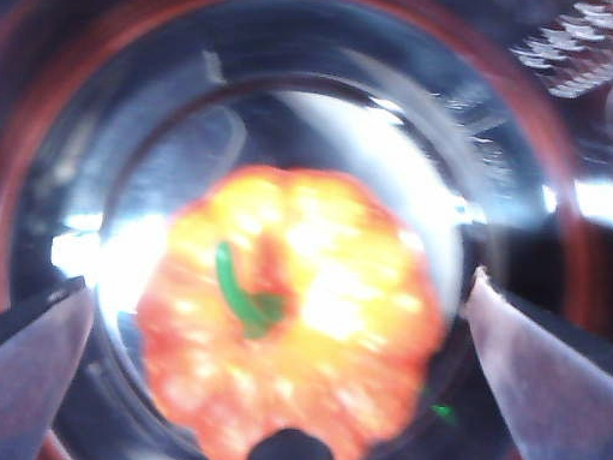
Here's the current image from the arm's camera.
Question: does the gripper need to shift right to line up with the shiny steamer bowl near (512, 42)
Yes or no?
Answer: yes

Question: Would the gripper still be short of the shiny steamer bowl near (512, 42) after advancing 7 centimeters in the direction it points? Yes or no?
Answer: no

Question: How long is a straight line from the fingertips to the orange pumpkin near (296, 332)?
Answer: 0.6 inches

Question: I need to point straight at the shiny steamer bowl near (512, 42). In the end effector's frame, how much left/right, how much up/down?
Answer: right: 2.6 inches, up: 2.1 inches

